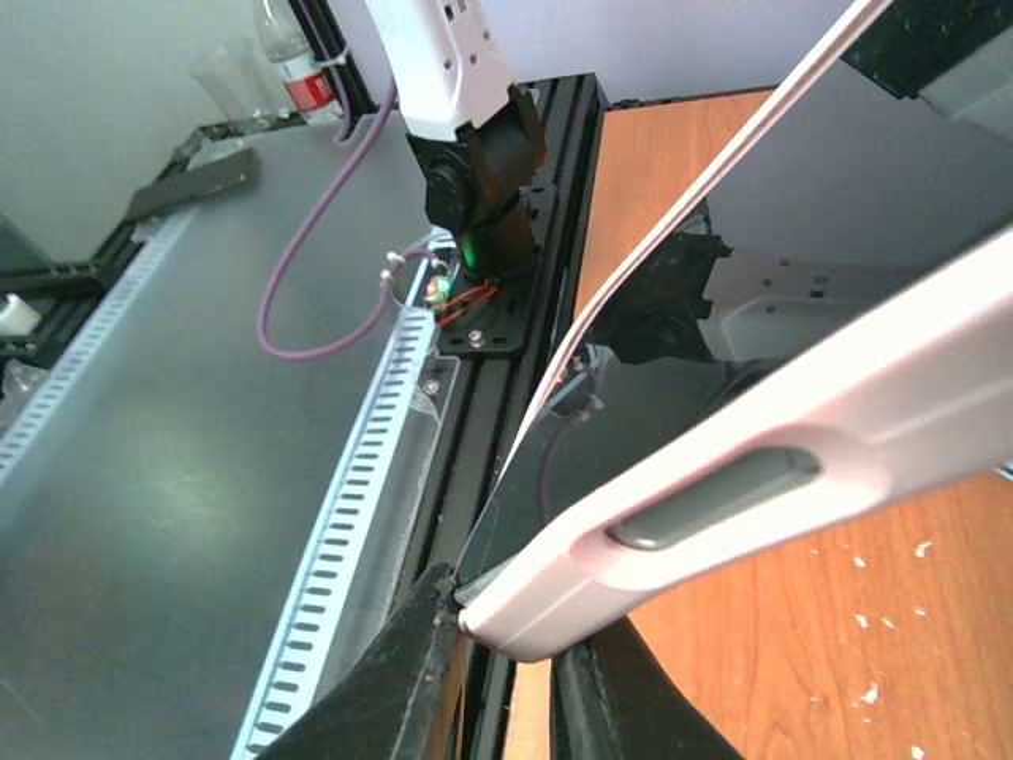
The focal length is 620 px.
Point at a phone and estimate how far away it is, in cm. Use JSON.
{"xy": [233, 170], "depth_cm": 75.1}
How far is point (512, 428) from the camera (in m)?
0.43
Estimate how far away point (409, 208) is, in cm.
62.1
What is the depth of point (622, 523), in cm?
6.1
